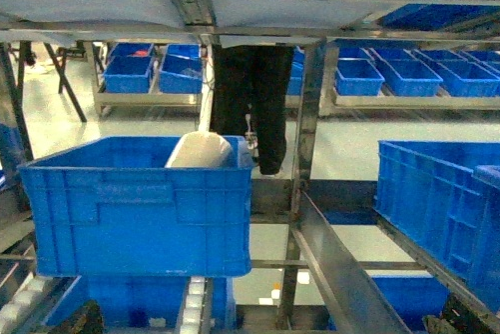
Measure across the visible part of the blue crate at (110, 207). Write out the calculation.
True size ≈ 29.9 cm
Opposite edges: (32, 207), (250, 207)
Size in pixels = 250 - 32 = 218 px
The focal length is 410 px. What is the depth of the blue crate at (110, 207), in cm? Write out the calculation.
Depth = focal length * true size / size in pixels = 410 * 29.9 / 218 = 56.2 cm
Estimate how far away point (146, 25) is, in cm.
54.8
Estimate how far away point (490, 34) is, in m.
0.585
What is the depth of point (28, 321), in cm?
52.5
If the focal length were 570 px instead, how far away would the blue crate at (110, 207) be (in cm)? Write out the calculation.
Depth = focal length * true size / size in pixels = 570 * 29.9 / 218 = 78.2 cm
